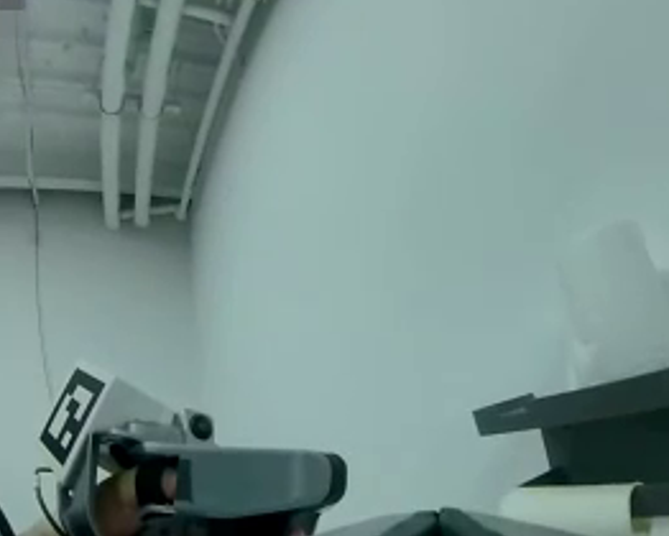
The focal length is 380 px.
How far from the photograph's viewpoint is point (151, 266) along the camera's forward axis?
232.8 centimetres

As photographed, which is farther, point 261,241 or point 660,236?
point 261,241

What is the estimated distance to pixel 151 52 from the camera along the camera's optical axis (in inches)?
54.75

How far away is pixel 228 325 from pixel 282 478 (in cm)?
133.8

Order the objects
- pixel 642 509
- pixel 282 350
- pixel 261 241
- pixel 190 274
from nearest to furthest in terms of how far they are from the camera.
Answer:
pixel 642 509
pixel 282 350
pixel 261 241
pixel 190 274

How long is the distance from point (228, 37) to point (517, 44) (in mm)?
1319

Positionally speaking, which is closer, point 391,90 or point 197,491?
point 197,491

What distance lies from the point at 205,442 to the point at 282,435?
2.444 feet

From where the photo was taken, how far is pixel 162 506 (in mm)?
171

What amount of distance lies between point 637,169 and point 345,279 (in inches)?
18.60

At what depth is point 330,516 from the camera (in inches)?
26.92

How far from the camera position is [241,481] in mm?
160

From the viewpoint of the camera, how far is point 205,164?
2.10 meters

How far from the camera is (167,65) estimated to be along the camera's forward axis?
146.2 centimetres

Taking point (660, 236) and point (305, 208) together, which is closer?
point (660, 236)

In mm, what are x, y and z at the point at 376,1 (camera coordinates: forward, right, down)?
(646, 52, -483)

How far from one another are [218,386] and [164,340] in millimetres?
683

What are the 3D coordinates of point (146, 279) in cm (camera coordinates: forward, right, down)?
(227.9, -110.0, 4.7)

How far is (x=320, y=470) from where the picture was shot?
159 mm

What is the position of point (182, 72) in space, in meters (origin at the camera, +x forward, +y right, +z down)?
(1.888, -0.777, -0.963)

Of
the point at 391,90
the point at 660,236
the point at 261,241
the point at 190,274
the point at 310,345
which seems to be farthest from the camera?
the point at 190,274

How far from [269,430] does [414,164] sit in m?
0.81

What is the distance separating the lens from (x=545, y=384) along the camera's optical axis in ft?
0.98
